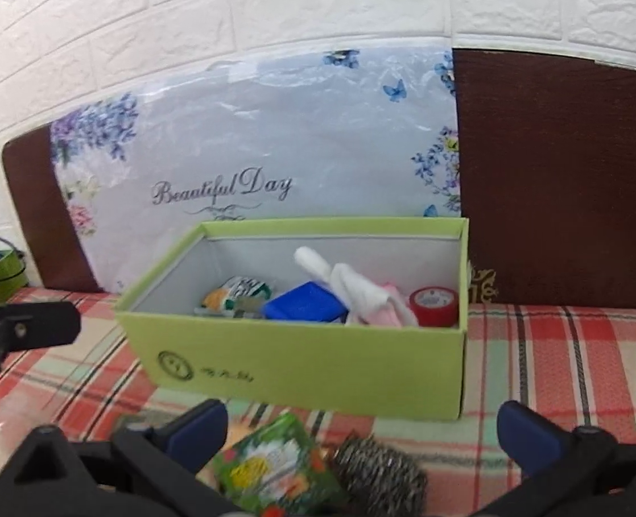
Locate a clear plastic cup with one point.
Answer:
[19, 415]

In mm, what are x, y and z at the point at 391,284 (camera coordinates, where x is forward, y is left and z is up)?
(416, -72, -26)

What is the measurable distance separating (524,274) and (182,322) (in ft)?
1.02

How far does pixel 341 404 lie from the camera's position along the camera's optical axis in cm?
30.2

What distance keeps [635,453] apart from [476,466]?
0.692 ft

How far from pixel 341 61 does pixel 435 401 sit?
11.24 inches

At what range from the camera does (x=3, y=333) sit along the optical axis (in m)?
0.12

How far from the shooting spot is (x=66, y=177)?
477 mm

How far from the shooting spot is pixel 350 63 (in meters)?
0.34

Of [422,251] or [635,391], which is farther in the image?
[422,251]

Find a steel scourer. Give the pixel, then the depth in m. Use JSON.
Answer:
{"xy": [382, 480], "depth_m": 0.217}

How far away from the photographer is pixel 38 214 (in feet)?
1.77

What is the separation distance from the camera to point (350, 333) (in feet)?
0.85

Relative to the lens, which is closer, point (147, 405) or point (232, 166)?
point (147, 405)

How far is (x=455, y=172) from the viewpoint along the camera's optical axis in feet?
1.17

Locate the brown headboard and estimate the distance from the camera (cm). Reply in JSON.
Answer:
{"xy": [558, 181], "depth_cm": 32.7}

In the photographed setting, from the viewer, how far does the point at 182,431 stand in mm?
101

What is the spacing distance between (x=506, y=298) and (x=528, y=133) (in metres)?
0.17

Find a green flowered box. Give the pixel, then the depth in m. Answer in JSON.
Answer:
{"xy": [275, 469], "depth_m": 0.223}

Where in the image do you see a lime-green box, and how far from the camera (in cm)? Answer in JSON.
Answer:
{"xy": [302, 369], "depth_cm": 29.0}

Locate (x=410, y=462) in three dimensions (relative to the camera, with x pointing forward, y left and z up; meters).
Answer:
(0.228, -0.054, -0.122)

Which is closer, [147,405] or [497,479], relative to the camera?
[497,479]

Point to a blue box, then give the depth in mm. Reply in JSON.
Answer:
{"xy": [308, 304], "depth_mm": 343}
